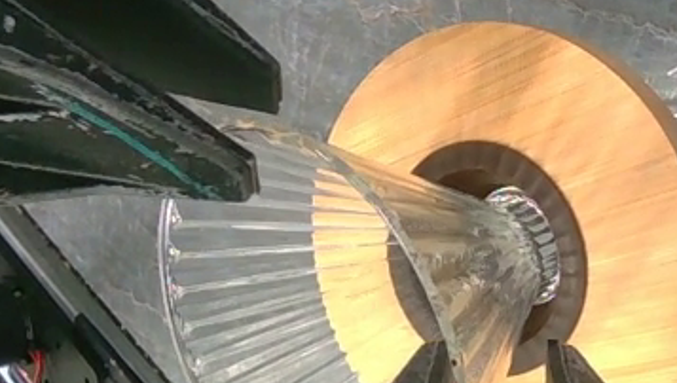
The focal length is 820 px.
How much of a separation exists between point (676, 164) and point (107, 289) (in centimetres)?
50.1

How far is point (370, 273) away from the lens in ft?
0.715

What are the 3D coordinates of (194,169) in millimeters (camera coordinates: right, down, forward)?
(-27, -4, 170)

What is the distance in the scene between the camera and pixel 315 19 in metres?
0.440

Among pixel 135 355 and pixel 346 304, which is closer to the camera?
pixel 346 304

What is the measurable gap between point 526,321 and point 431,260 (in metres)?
0.066

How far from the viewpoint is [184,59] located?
18.4cm

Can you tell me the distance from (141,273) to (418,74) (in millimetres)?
400

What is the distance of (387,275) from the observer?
219 millimetres

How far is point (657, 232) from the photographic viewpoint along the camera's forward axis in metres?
0.173

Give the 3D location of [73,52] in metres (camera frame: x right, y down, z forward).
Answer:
(-0.044, -0.023, 0.153)

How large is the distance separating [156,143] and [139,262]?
427 millimetres

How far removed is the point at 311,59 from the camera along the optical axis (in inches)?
17.53

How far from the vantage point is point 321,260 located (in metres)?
0.214

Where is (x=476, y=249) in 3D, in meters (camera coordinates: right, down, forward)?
(0.029, 0.012, 0.170)

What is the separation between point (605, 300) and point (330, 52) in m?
0.278

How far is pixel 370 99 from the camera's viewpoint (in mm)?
227

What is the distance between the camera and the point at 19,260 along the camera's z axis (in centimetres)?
67.7

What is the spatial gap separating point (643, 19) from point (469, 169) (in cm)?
15.4
